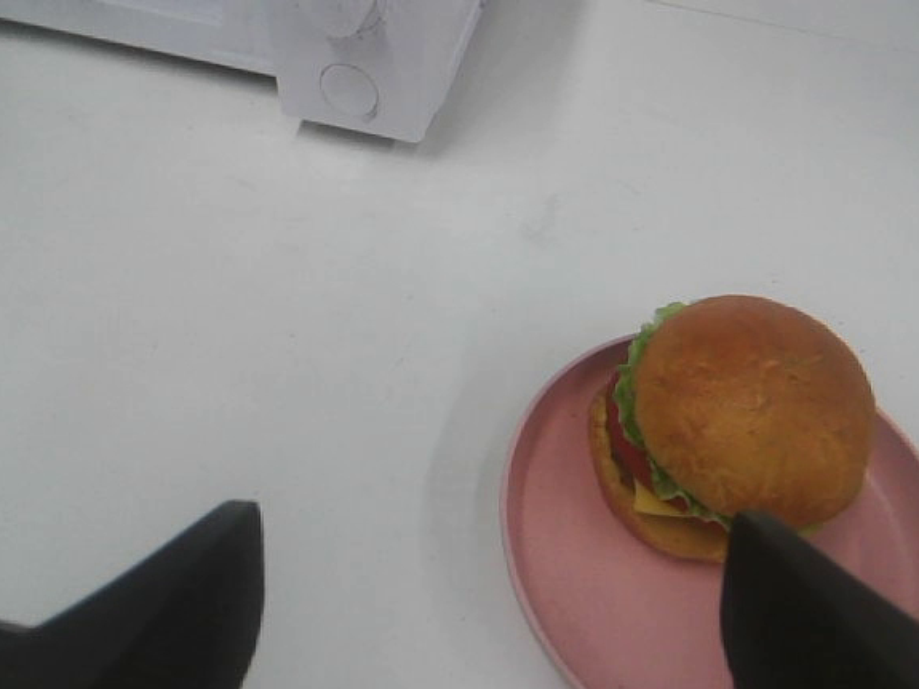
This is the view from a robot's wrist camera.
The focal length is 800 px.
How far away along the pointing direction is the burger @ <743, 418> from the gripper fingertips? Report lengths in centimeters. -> 17.0
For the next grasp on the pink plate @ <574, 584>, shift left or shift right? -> right
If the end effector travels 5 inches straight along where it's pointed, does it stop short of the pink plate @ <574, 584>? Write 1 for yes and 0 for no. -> 1
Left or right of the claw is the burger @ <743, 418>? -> right
